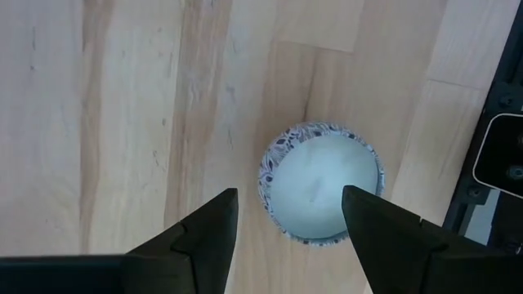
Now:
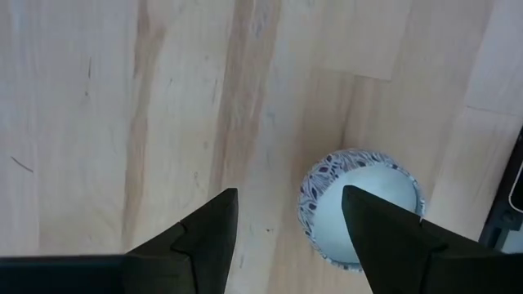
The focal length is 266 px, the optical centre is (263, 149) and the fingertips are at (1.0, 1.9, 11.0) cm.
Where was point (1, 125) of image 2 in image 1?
out of view
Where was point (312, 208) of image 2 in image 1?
[268, 180]
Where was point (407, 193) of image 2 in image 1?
[366, 165]
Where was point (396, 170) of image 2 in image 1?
[353, 139]
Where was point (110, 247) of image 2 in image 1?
[68, 229]
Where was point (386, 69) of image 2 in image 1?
[347, 41]
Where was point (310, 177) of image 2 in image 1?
[268, 150]
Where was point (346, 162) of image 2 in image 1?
[303, 133]
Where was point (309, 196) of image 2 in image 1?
[266, 169]
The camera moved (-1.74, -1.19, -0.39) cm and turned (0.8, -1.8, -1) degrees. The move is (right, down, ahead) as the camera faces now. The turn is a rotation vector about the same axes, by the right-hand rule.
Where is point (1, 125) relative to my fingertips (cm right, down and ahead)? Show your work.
Match in image 1: out of view, so can't triangulate
Depth by eye: about 14.3 cm
Right of the camera: about -14.3 cm
Down from the camera: about -1.3 cm
From the fingertips = (right, down, depth) - fingertips = (-14.3, -1.3, 14.3) - (1.0, 1.9, 11.0) = (-15.3, -3.2, 3.3) cm
Between the fingers? no
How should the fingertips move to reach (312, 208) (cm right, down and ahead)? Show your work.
Match in image 1: (268, 180)
Lens distortion: small
Without the rotation = (268, 180) rotated by (-0.8, 1.8, 1) degrees = (276, 184)
Parallax in x = 276 - 312 = -36 px
Pixels from centre = 276 - 263 = 13 px
Depth = (focal length * move right - pixels from centre * move ahead) / parallax = (266 * (-1.74) - 13 * (-0.39)) / (-36) = (-462.84 - (-5.07)) / (-36) = -457.77 / (-36) = 12.7 cm
Right of the camera = (x - centre x) * depth / focal length = (312 - 263) * 12.7 / 266 = 2.3 cm
Down from the camera = (y - centre y) * depth / focal length = (208 - 149) * 12.7 / 266 = 2.8 cm
From the fingertips = (right, down, depth) - fingertips = (2.3, 2.8, 12.7) - (1.0, 1.9, 11.0) = (1.3, 0.9, 1.7) cm
Between the fingers? maybe
